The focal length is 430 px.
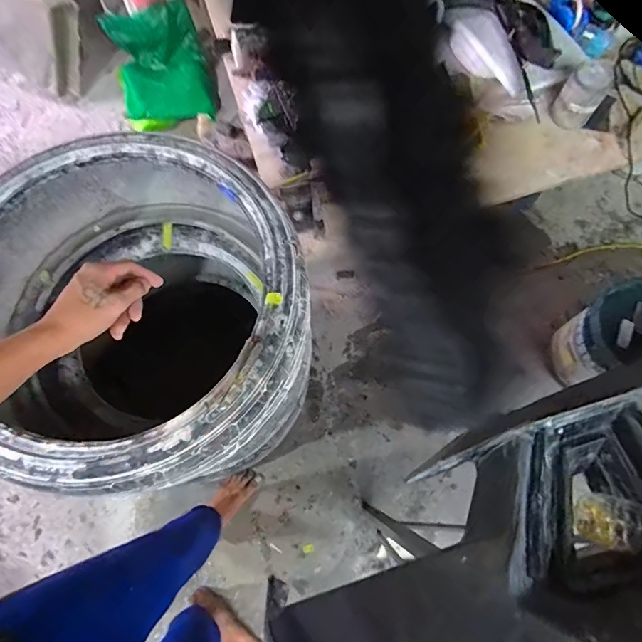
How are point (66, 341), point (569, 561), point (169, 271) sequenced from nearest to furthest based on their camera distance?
point (66, 341) < point (569, 561) < point (169, 271)

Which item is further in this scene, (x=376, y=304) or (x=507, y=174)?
(x=376, y=304)

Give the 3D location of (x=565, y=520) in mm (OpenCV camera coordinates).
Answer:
(302, 247, 530)

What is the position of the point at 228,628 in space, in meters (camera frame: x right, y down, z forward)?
(-0.249, 0.824, 1.149)

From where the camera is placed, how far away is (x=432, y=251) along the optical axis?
61.02 inches

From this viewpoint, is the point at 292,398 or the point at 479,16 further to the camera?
the point at 479,16

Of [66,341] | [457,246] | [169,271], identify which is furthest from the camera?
[457,246]

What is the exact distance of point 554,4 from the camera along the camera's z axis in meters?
1.323

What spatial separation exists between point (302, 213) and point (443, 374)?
2.311 feet

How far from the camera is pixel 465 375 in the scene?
4.616 ft

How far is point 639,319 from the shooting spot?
4.101 ft

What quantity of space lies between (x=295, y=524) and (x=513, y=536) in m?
0.864

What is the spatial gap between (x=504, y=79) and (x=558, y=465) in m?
1.119

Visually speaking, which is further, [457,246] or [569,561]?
[457,246]

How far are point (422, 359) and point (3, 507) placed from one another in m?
1.348

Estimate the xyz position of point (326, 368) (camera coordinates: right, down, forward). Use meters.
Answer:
(0.018, 0.155, 1.405)

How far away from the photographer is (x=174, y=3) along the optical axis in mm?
1766

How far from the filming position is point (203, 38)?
195.6 cm

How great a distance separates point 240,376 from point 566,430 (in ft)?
1.461

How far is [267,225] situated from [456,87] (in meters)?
0.862

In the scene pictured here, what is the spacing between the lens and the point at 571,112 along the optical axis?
1.207 m

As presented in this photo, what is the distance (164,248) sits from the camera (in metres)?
1.033

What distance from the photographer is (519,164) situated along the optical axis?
3.906ft
